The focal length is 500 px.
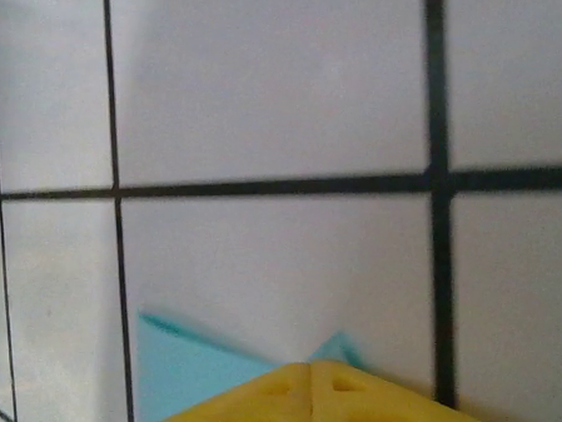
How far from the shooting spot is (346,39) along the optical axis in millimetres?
86

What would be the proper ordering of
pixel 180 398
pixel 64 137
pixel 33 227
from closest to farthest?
pixel 180 398 < pixel 64 137 < pixel 33 227

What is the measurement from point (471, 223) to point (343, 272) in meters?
0.026

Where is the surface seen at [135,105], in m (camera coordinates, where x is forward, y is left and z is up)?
(0.135, 0.039, 0.028)

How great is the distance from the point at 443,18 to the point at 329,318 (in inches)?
2.19

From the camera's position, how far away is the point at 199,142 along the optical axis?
0.382ft

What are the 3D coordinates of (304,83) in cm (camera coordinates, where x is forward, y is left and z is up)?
(9.3, -0.5, 2.4)

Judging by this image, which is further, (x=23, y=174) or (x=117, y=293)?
(x=23, y=174)

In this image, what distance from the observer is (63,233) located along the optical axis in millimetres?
171

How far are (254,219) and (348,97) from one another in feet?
0.111

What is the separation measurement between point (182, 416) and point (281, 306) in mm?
35

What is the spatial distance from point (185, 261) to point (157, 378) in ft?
0.122

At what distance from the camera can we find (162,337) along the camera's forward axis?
5.24 inches

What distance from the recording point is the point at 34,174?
186mm

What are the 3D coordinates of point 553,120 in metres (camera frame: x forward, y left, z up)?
(0.064, -0.037, 0.012)

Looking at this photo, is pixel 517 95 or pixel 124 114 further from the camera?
pixel 124 114

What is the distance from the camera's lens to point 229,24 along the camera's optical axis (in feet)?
0.350

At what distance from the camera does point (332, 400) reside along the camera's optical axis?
0.074 metres

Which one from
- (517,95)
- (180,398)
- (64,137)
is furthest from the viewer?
(64,137)

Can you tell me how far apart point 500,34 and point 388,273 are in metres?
0.041

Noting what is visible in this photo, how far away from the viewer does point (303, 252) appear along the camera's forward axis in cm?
9.7

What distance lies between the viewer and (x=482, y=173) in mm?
72

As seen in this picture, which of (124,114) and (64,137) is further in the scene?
(64,137)
